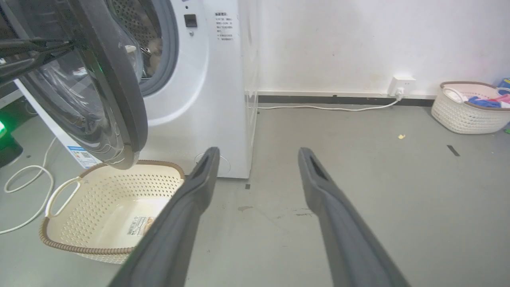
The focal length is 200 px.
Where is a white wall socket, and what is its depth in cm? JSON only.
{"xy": [404, 82], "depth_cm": 89.7}
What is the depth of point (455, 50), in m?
0.810
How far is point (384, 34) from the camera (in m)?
0.802
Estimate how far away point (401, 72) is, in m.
0.898
